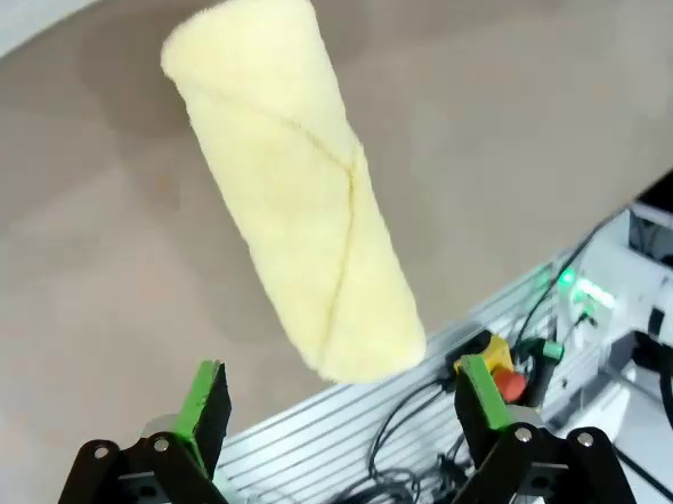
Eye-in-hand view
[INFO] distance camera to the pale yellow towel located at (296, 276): 208 mm
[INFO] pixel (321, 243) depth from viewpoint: 195 mm
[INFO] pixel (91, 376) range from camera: 235 mm
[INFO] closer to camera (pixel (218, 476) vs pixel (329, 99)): Pixel (329, 99)
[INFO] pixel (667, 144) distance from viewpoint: 428 mm
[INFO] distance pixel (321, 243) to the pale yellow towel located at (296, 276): 25 mm
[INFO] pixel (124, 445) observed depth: 258 mm
